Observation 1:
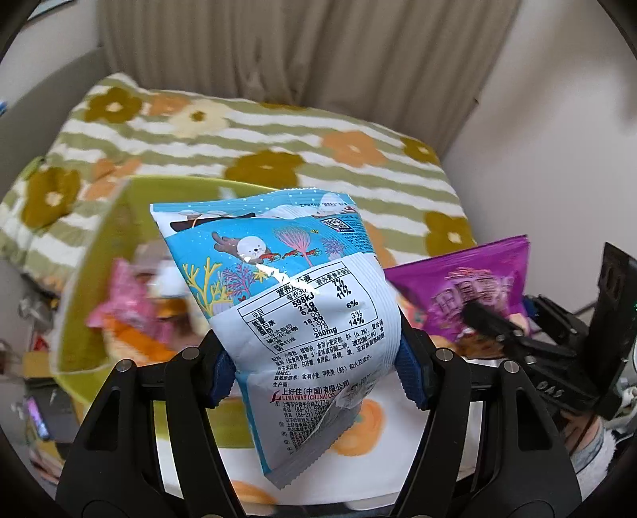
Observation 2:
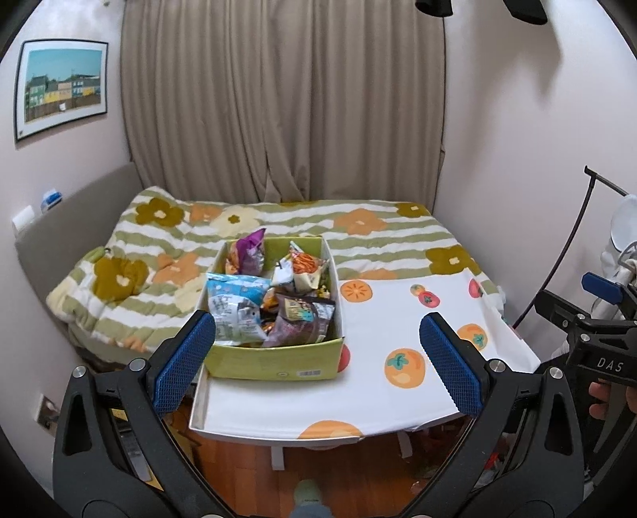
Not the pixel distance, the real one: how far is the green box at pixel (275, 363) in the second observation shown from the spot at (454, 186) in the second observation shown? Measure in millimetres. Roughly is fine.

About 1493 mm.

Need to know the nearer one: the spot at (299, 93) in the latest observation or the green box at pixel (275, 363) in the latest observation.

The green box at pixel (275, 363) in the latest observation.

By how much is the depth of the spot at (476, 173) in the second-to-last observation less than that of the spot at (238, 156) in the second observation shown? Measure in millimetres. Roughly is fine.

383 mm.

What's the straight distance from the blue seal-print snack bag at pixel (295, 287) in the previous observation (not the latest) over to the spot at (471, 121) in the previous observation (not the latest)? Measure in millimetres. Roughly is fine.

About 1475 mm.

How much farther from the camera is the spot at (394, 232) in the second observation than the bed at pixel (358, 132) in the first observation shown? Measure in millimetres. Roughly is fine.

229 mm.

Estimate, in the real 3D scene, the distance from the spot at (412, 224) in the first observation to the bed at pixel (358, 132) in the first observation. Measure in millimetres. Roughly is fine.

About 558 mm.

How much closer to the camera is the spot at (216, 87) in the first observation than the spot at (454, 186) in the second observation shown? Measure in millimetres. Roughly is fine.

359 mm.

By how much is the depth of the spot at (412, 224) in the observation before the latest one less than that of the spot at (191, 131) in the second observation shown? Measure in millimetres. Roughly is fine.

443 mm.

